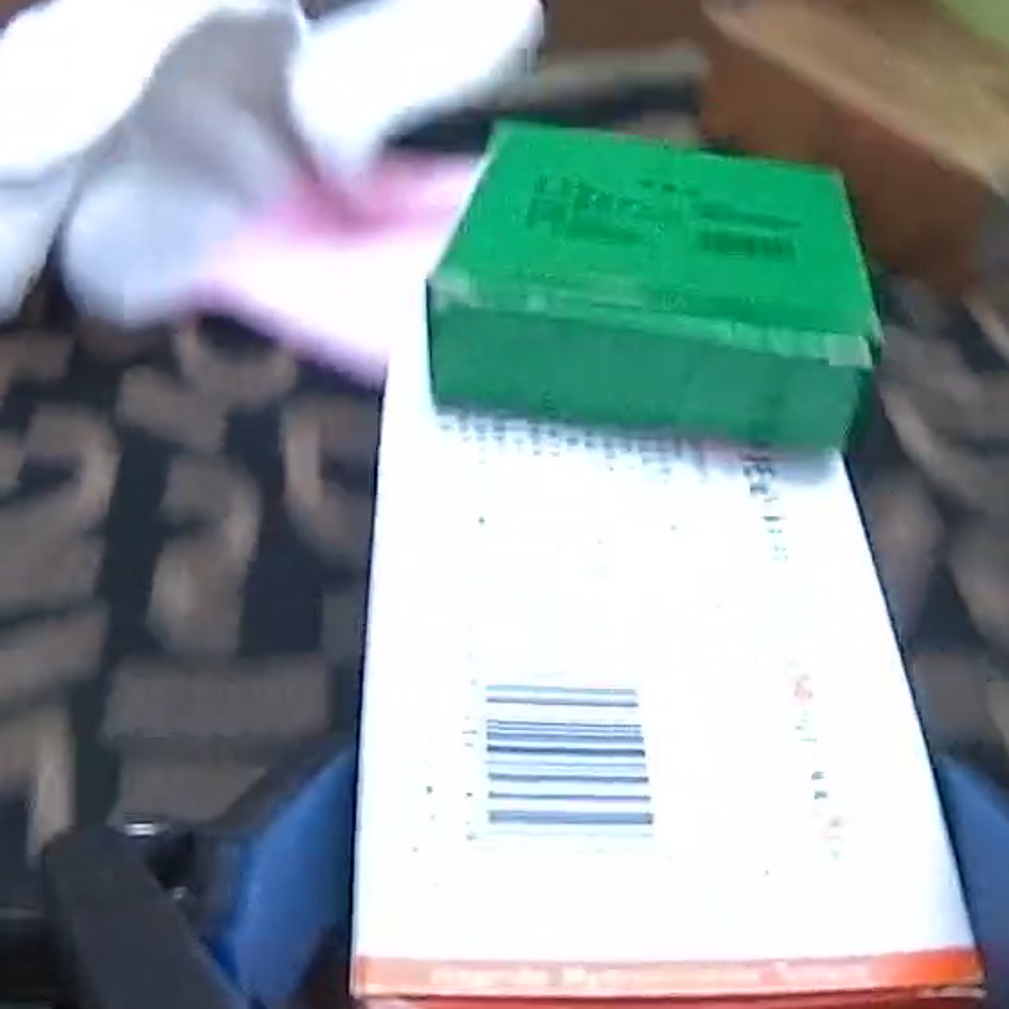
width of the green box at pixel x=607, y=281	5.9 cm.
